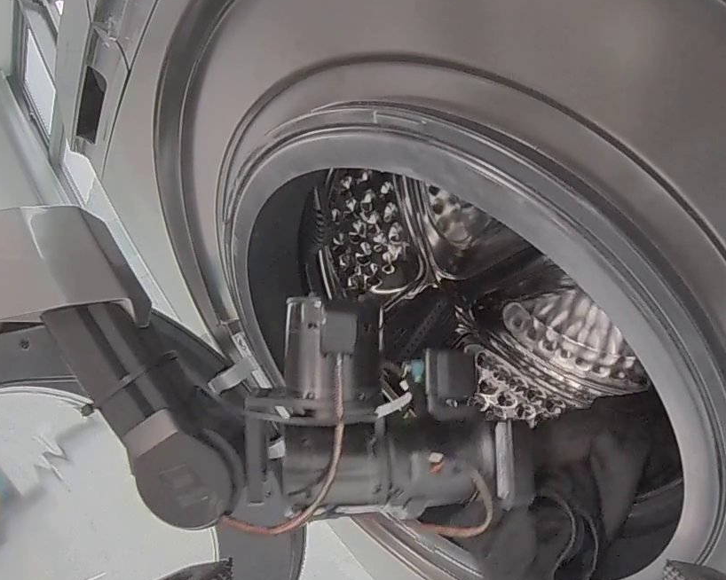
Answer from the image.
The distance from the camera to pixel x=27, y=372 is 32.8 cm.
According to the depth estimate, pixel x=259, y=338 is 33.4 cm from the camera.
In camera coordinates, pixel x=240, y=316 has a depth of 33.0 cm.
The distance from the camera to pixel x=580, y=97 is 10.5 cm.
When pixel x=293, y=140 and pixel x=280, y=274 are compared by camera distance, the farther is pixel x=280, y=274.
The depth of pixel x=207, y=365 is 37.0 cm.
